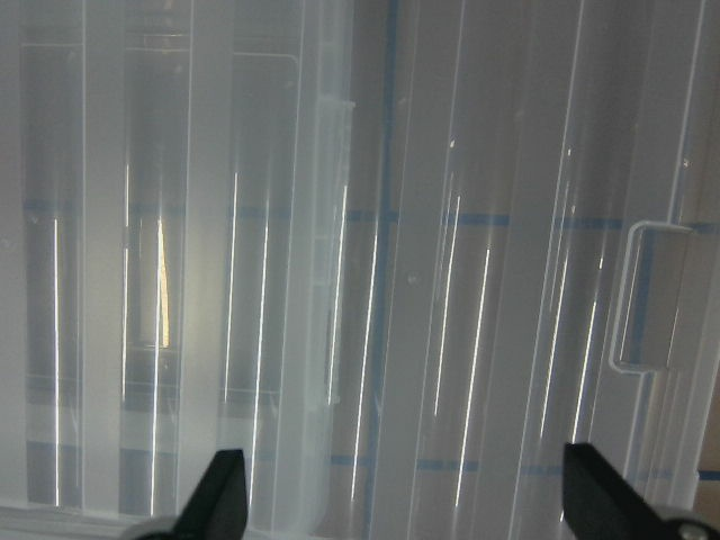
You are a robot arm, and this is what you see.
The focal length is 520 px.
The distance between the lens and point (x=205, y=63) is 44.8 cm.
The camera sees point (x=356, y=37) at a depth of 44.4 cm.
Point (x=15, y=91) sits 45.7 cm from the camera.
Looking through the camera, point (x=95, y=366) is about 49.4 cm away.
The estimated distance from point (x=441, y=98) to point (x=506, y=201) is 10.7 cm.
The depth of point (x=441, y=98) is 45.0 cm.
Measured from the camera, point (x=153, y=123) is 45.8 cm away.
